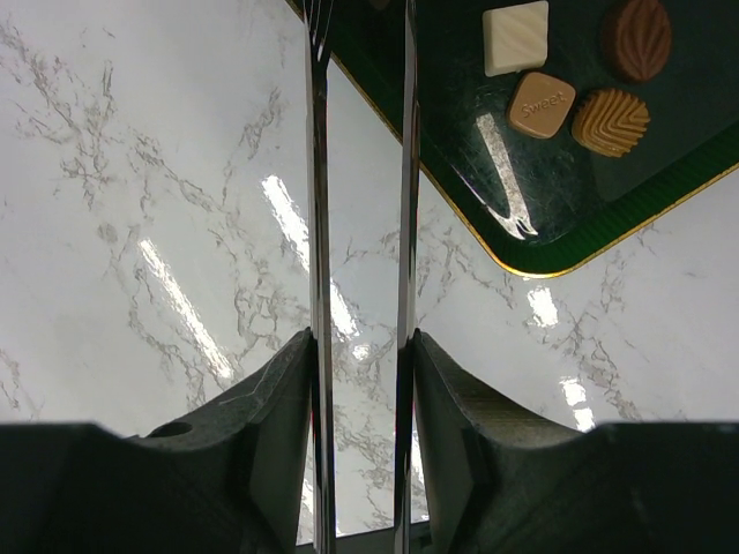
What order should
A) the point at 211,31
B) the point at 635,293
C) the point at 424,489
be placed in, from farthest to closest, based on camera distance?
the point at 424,489, the point at 635,293, the point at 211,31

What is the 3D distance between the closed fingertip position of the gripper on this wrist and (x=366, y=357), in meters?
0.139

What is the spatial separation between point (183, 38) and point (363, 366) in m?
0.209

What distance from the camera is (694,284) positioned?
0.786 feet

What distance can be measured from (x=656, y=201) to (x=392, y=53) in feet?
0.467

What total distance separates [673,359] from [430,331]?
5.54 inches

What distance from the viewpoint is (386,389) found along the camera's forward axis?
0.962ft

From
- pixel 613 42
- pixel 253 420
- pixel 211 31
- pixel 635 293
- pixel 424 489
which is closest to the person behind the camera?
pixel 253 420

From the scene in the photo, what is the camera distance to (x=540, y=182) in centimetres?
22.7

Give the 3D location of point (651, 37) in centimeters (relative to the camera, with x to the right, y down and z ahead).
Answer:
(11.7, -9.9, 18.3)

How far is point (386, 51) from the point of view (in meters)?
0.213

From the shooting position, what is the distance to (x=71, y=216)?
275mm

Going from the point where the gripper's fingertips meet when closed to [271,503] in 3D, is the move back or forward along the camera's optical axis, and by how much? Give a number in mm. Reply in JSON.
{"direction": "back", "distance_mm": 68}

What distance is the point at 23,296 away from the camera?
0.304 metres

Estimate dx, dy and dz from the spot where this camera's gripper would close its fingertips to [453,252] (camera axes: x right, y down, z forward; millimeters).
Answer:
(50, -35, 102)

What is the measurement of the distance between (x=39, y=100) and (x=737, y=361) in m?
0.419

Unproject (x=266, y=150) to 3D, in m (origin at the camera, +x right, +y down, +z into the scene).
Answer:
(-0.055, -0.069, 0.243)

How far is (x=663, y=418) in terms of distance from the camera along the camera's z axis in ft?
0.899

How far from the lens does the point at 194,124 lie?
0.796 ft

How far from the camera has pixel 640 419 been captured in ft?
0.907

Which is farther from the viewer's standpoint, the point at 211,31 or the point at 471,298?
the point at 471,298

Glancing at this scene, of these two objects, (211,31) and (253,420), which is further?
(211,31)

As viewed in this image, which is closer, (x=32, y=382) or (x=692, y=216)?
(x=692, y=216)

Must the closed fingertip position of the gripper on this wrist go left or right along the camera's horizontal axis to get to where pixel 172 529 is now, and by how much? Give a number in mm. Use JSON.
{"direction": "left", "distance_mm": 19}

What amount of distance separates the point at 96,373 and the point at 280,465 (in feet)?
0.972

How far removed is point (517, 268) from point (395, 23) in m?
0.131

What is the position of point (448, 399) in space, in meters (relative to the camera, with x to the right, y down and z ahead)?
(0.016, 0.024, 0.089)
